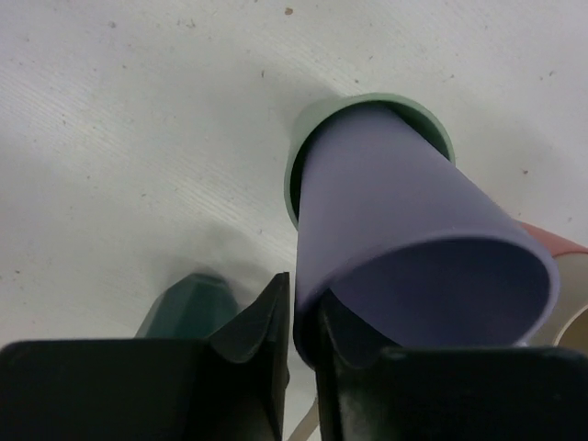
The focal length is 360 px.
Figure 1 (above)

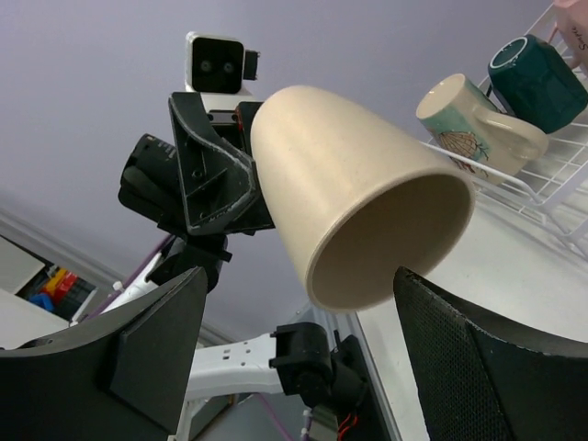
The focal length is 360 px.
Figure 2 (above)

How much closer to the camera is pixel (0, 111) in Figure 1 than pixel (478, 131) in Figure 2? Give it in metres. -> 0.18 metres
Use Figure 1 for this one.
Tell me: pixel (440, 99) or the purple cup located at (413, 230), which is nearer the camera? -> the purple cup located at (413, 230)
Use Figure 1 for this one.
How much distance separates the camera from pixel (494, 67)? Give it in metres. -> about 0.29 metres
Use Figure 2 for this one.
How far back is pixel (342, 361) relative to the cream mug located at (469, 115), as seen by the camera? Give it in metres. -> about 0.13 metres
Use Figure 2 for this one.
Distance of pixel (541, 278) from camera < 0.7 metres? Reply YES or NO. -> YES
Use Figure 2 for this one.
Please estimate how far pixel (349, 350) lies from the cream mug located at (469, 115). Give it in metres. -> about 0.38 metres
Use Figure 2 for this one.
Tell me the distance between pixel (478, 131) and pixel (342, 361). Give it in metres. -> about 0.39 metres
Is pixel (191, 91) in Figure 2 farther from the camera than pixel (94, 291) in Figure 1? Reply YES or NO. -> NO
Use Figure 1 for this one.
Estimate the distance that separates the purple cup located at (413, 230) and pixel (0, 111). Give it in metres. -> about 0.31 metres
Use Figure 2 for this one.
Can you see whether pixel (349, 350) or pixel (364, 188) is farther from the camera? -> pixel (349, 350)
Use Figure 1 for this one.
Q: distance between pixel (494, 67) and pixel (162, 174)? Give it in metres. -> about 0.29 metres
